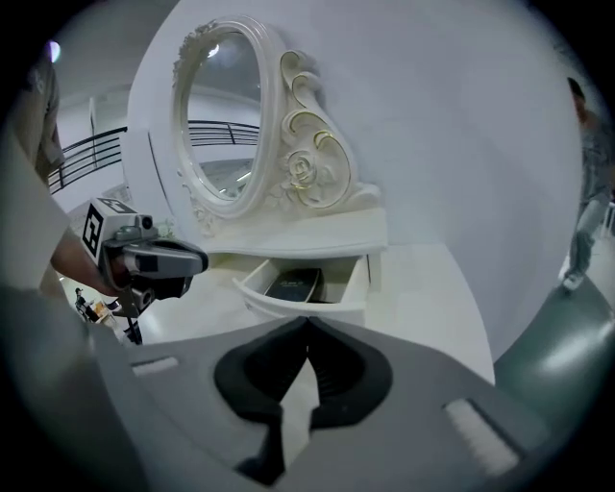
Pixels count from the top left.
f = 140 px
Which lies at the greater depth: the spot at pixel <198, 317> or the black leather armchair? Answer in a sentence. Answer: I can't answer that: there isn't a black leather armchair in the photo.
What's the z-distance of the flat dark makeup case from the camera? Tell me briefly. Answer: Close to 19.9 cm.
